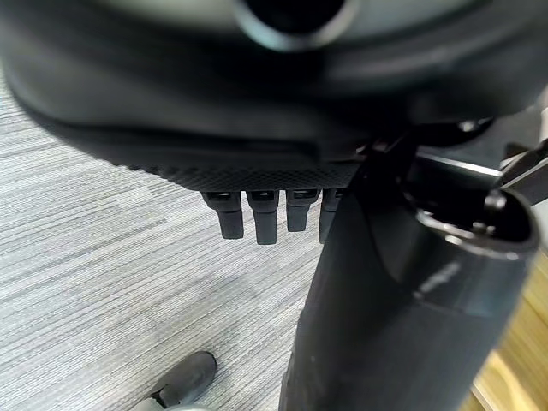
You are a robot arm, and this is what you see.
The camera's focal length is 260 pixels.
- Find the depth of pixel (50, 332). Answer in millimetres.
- 420 millimetres
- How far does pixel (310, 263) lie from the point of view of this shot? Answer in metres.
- 0.636 metres
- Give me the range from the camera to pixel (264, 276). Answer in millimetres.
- 583 millimetres
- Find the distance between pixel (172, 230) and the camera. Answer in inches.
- 21.7 inches
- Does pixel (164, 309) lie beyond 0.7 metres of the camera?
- no
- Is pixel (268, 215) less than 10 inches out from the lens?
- yes
